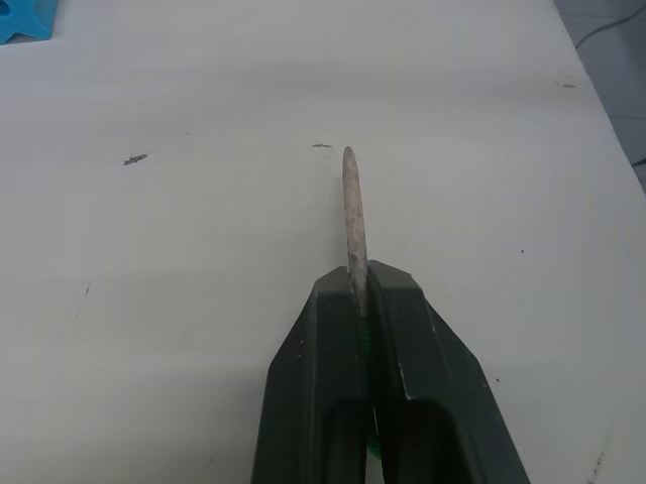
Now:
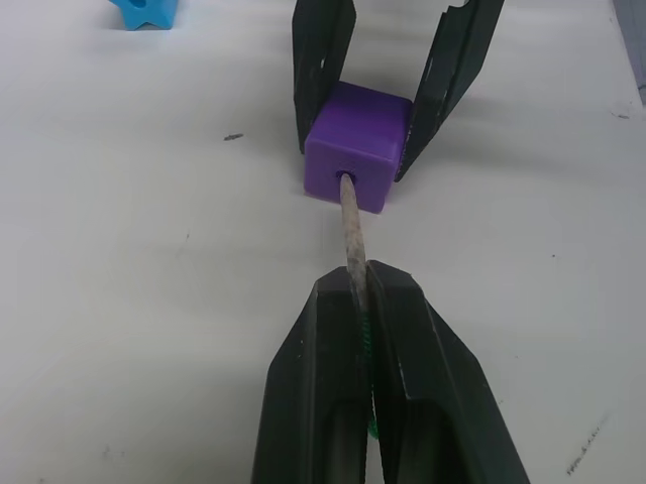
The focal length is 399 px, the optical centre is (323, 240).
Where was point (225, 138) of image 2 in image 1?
[125, 162]
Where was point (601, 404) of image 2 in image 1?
[603, 416]
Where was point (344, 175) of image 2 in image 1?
moved
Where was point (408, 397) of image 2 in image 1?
on the gripper
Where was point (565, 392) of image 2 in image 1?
[563, 409]
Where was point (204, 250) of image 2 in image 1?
[113, 305]
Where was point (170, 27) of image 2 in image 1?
[48, 37]
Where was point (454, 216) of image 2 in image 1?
[408, 218]
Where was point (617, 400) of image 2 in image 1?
[619, 408]
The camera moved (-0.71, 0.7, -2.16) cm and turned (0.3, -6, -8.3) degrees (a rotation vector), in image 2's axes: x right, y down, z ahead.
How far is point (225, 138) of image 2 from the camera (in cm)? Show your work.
Match in image 1: (125, 162)
Lens distortion: small
Without the rotation = (125, 162) rotated by (-0.3, 6, 8.3) degrees = (187, 144)
Disparity in x = 187 - 225 = -38 px
Pixels from centre = 187 - 323 = -136 px
Depth = (focal length · move right - pixels from centre · move ahead) / disparity = (399 · (-0.71) - (-136) · (-2.16)) / (-38) = (-283.29 - 293.76) / (-38) = -577.05 / (-38) = 15.2 cm
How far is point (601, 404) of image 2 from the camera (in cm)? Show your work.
Match in image 1: (603, 416)
Lens distortion: small
Without the rotation = (603, 416) rotated by (-0.3, 6, 8.3) degrees = (639, 478)
Disparity in y = 478 - 404 = 74 px
Pixels from centre = 478 - 240 = 238 px
Depth = (focal length · move down - pixels from centre · move ahead) / disparity = (399 · 0.7 - 238 · (-2.16)) / 74 = (279.3 - (-514.08)) / 74 = 793.38 / 74 = 10.7 cm
